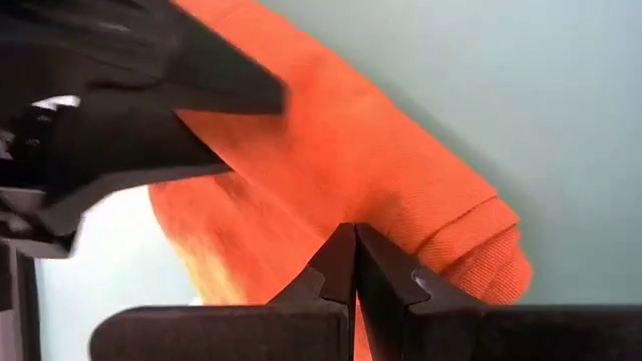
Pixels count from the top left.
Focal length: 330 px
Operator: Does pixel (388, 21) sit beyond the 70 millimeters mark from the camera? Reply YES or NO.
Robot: YES.
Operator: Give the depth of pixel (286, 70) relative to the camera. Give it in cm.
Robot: 13
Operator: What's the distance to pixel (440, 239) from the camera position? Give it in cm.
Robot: 9
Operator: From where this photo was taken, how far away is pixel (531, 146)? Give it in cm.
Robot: 9
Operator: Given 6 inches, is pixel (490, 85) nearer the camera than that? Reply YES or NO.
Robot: YES.
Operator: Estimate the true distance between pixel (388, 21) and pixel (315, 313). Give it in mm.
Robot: 115
